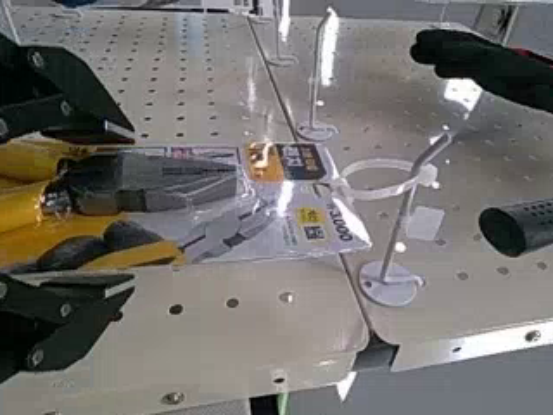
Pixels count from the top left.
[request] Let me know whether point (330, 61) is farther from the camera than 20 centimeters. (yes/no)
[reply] yes
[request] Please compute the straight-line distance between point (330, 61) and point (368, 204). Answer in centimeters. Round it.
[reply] roughly 28 centimeters
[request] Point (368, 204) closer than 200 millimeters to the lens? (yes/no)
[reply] no
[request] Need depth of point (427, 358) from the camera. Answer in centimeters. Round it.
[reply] 20 centimeters.
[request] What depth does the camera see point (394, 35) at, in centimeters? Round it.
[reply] Looks like 58 centimeters.
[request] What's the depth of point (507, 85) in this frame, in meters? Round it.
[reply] Its depth is about 0.30 meters.
